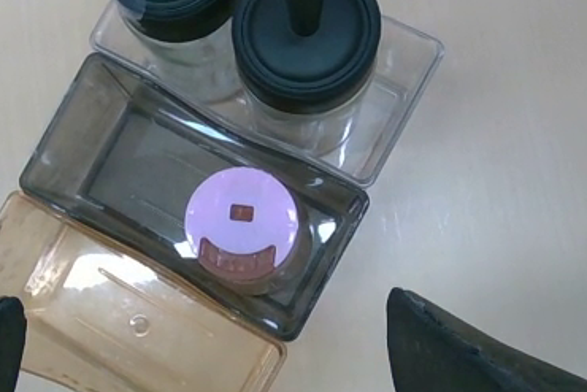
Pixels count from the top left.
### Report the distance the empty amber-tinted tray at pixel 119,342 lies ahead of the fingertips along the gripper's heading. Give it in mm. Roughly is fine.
The empty amber-tinted tray at pixel 119,342 is 103 mm ahead.

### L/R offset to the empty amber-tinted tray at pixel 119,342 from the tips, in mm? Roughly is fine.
About 56 mm left.

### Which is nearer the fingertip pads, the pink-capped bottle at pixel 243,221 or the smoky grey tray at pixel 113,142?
The nearer one: the pink-capped bottle.

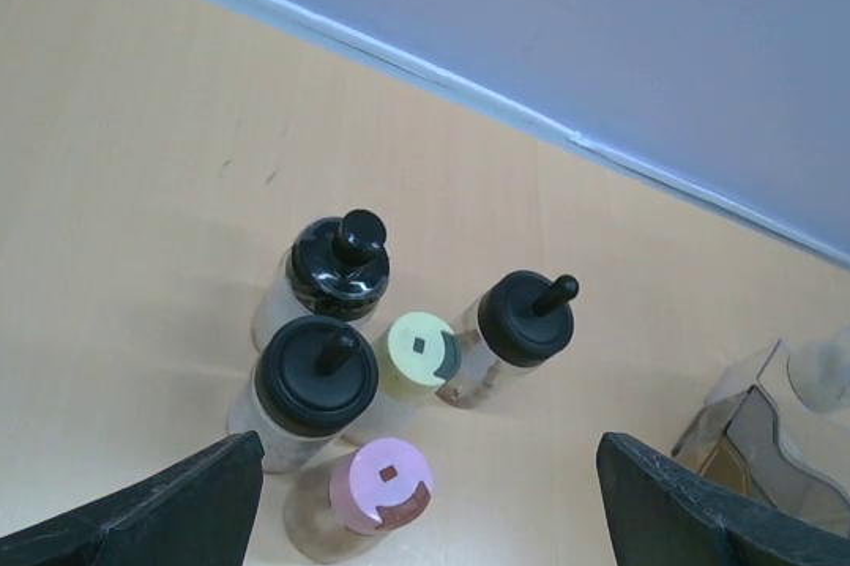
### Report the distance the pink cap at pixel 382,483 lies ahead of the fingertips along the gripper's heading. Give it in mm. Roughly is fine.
The pink cap at pixel 382,483 is 75 mm ahead.

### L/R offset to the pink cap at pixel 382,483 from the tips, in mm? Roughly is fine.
About 30 mm left.

